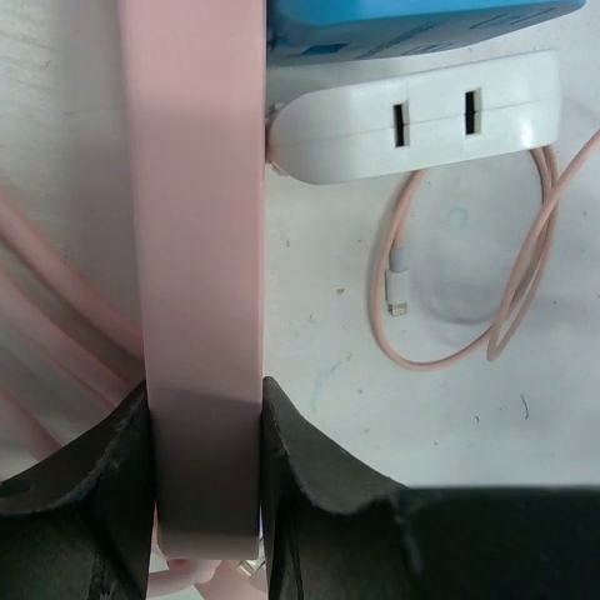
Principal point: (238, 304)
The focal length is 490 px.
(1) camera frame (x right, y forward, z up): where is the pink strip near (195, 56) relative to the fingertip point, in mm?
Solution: [1, -62, 68]
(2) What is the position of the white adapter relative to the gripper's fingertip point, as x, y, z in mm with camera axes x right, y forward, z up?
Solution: [53, -60, 60]
